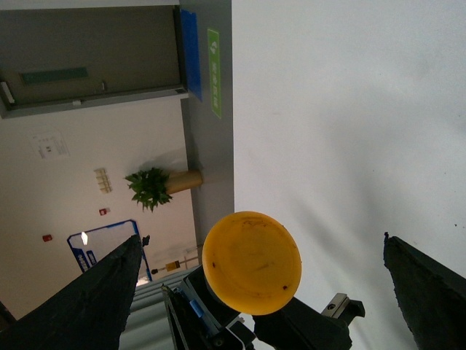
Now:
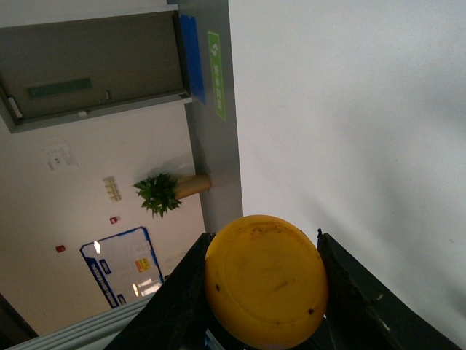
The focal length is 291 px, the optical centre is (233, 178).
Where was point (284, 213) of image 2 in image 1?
[273, 212]
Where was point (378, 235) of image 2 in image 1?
[356, 236]
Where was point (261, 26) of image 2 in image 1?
[262, 38]
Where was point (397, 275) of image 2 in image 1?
[370, 272]
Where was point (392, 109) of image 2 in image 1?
[372, 125]
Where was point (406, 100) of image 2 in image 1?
[384, 118]
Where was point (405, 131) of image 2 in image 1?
[382, 145]
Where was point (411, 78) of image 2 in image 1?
[389, 100]
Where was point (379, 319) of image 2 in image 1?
on the gripper
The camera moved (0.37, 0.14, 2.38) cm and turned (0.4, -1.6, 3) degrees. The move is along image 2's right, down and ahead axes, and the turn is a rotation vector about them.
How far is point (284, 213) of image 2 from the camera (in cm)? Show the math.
In image 1: (273, 212)
Lens distortion: small
With the camera's turn undone = (273, 212) rotated by (-0.4, 1.6, -3) degrees = (283, 212)
Shift in x = 283 − 284 = -1 px, too small to triangulate
Depth ≈ 37.5 cm
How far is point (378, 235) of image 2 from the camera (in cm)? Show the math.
In image 1: (356, 236)
Lens distortion: small
With the camera's turn undone = (356, 236) rotated by (-0.4, 1.6, -3) degrees = (369, 232)
Shift in x = 369 − 378 = -9 px, too small to triangulate
Depth ≈ 22.8 cm
